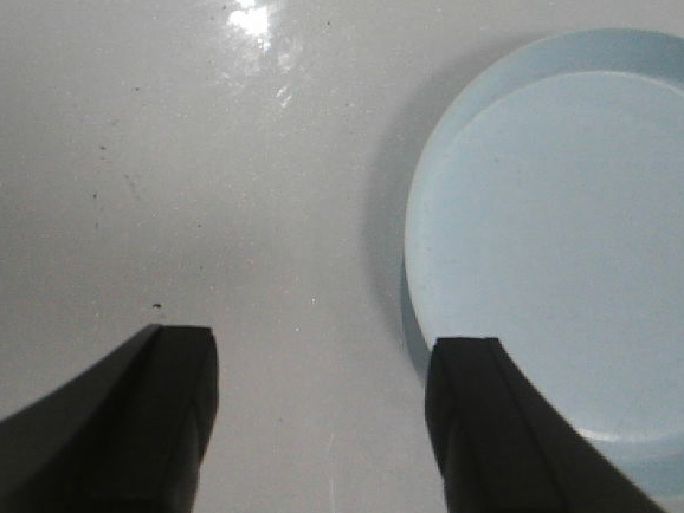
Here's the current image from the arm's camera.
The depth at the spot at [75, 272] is 0.24 m.
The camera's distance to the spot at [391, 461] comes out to 0.24 m.
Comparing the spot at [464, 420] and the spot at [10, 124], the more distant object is the spot at [10, 124].
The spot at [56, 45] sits 0.25 m from the camera.
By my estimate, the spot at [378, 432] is 0.24 m from the camera.
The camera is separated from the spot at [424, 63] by 0.26 m.
